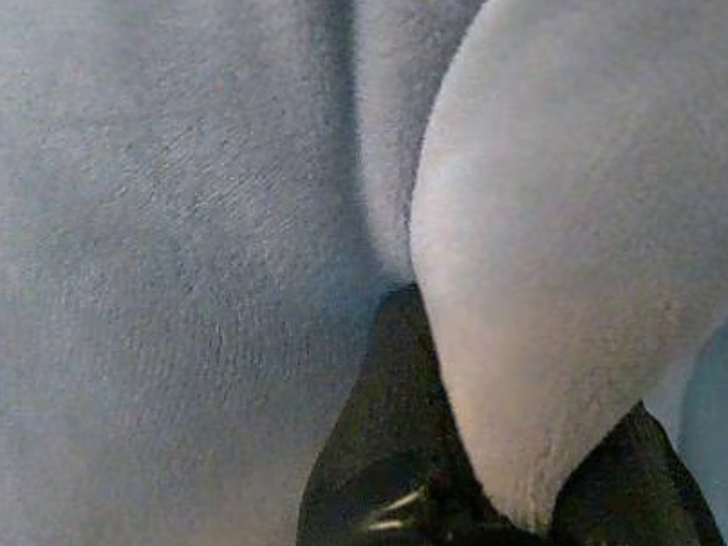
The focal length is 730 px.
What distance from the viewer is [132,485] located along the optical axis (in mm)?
100

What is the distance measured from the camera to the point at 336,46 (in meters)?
0.082

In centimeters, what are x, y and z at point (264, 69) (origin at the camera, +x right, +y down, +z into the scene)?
(-1.1, -2.3, 8.4)

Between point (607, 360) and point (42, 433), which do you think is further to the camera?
point (42, 433)

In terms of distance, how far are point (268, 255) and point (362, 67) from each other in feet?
0.084

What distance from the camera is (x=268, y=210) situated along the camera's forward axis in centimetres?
9.0

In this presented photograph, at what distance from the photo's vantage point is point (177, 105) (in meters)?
0.088

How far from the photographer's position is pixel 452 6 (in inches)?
2.96

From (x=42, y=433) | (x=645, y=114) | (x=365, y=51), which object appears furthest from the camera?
(x=42, y=433)

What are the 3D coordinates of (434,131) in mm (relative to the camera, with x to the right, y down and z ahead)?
(7, -14, 75)

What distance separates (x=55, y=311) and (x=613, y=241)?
7.2 cm

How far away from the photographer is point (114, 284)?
0.315ft

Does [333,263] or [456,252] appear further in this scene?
[333,263]

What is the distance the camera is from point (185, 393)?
97mm

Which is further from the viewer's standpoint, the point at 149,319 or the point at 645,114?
the point at 149,319

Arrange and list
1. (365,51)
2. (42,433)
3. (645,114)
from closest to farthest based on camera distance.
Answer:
(645,114)
(365,51)
(42,433)

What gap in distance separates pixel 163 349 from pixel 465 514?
5.0 cm

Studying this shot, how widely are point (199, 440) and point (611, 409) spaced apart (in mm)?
57

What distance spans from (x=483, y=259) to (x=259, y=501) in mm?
52

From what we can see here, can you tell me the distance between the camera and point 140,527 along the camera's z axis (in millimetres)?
100

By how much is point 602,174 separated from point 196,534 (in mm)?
71

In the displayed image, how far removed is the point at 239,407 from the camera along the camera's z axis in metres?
0.097

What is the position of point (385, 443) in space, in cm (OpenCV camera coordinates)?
(0.2, 1.5, 6.3)
